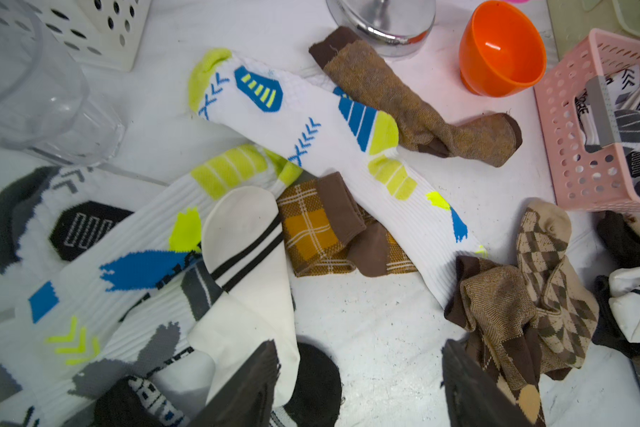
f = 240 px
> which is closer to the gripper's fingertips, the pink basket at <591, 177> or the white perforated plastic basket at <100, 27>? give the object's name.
the white perforated plastic basket
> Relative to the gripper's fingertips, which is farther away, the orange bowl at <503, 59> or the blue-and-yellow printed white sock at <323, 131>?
the orange bowl
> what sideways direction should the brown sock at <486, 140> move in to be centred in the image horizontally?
left
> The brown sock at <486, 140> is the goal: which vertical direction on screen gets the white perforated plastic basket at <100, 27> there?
down
